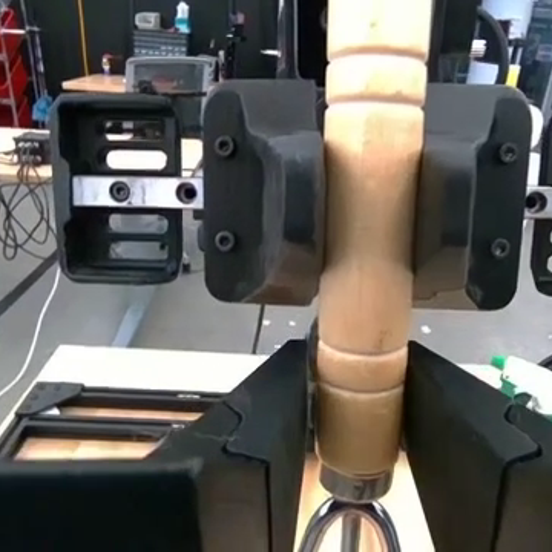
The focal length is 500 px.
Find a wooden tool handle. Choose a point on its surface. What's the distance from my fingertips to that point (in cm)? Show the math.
Where the fingertips would meet: pixel (355, 367), depth: about 11.0 cm
Wooden tool handle: pixel (365, 244), depth: about 8.6 cm
Forward = object depth - fingertip depth = 8.6 - 11.0 = -2.4 cm
Right of the fingertips: about 0.0 cm
Down from the fingertips: about -2.5 cm
Total distance = sqrt(forward^2 + right^2 + down^2) = sqrt((-2.4)^2 + 0.0^2 + (-2.5)^2) = 3.5 cm
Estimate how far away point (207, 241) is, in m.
0.130
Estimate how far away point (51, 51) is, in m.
4.018
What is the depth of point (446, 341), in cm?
242.5
